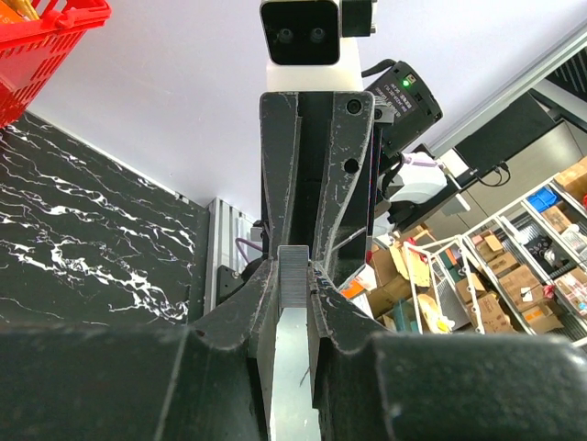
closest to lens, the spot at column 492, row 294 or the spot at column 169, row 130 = spot at column 169, row 130
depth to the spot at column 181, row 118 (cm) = 71.7
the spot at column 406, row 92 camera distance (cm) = 26.3
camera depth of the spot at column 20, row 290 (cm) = 42.0
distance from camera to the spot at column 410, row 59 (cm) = 67.9
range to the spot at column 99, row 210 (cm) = 58.0
